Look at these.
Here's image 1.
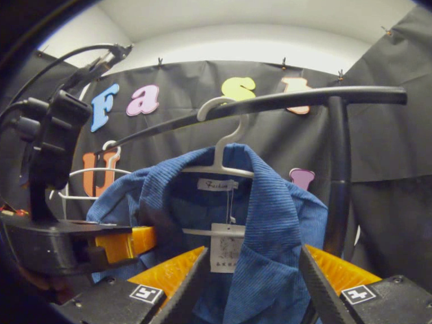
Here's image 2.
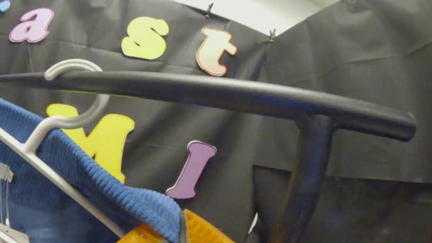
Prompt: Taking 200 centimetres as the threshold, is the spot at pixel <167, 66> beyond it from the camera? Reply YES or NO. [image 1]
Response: NO.

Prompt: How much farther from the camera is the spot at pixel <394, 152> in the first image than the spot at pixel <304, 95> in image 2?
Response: 29.4 centimetres.

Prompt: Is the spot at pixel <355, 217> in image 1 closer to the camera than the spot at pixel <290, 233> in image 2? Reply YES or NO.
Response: NO.

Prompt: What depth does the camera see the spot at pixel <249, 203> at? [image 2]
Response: ~82.5 centimetres.

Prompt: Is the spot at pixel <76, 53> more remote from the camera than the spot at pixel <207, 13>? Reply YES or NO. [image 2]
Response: NO.

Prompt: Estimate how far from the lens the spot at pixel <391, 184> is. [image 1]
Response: ~41.1 centimetres.

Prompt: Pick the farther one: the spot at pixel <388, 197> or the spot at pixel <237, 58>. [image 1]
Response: The spot at pixel <237, 58>.

